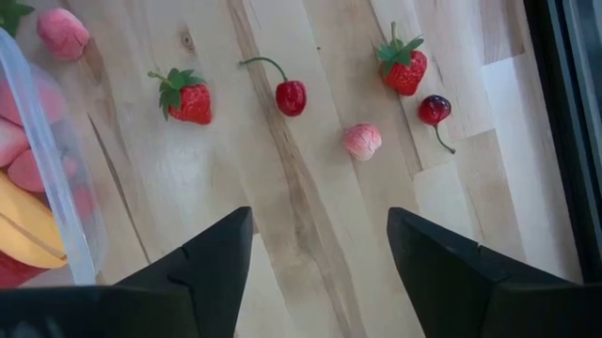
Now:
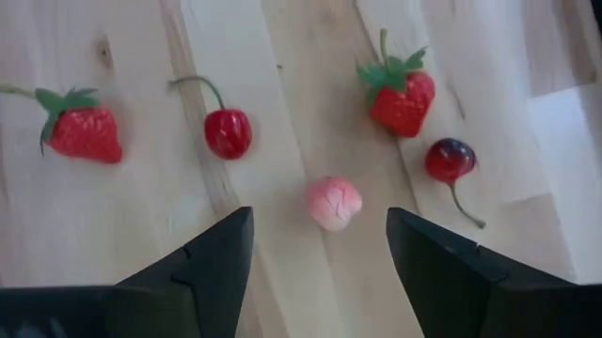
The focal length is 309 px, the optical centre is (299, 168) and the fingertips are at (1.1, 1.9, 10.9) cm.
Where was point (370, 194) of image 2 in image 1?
[384, 135]
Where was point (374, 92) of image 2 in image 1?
[388, 66]
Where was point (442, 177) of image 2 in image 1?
[430, 122]
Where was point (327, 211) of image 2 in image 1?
[363, 147]
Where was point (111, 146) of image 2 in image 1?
[208, 112]
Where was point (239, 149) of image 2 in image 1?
[300, 109]
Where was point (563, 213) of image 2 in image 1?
[502, 142]
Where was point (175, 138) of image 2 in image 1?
[247, 103]
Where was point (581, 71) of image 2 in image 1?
[515, 46]
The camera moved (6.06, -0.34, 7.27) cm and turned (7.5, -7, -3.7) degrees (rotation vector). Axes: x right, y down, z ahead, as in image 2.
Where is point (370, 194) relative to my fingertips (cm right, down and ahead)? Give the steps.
In image 1: (384, 135)
Lens distortion: small
Without the rotation = (384, 135) rotated by (-7.5, 7, 3.7) degrees = (427, 182)
Parallax in x = 427 - 370 = 57 px
Pixels from centre = 427 - 299 = 128 px
Depth = (focal length · move right - pixels from centre · move ahead) / parallax = (309 · 6.06 - 128 · 7.27) / 57 = (1872.54 - 930.56) / 57 = 941.98 / 57 = 16.5 cm
Right of the camera = (x - centre x) · depth / focal length = (370 - 299) · 16.5 / 309 = 3.8 cm
Down from the camera = (y - centre y) · depth / focal length = (194 - 168) · 16.5 / 309 = 1.4 cm
From the fingertips = (right, down, depth) - fingertips = (3.8, 1.4, 16.5) - (1.1, 1.9, 10.9) = (2.7, -0.5, 5.6) cm
Is that point where the fingertips would close? no
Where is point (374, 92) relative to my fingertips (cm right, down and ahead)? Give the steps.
In image 1: (388, 66)
Lens distortion: small
Without the rotation = (388, 66) rotated by (-7.5, 7, 3.7) degrees = (432, 113)
Parallax in x = 432 - 374 = 58 px
Pixels from centre = 432 - 299 = 133 px
Depth = (focal length · move right - pixels from centre · move ahead) / parallax = (309 · 6.06 - 133 · 7.27) / 58 = (1872.54 - 966.91) / 58 = 905.63 / 58 = 15.6 cm
Right of the camera = (x - centre x) · depth / focal length = (374 - 299) · 15.6 / 309 = 3.8 cm
Down from the camera = (y - centre y) · depth / focal length = (92 - 168) · 15.6 / 309 = -3.8 cm
From the fingertips = (right, down, depth) - fingertips = (3.8, -3.8, 15.6) - (1.1, 1.9, 10.9) = (2.7, -5.7, 4.7) cm
Is that point where the fingertips would close? no
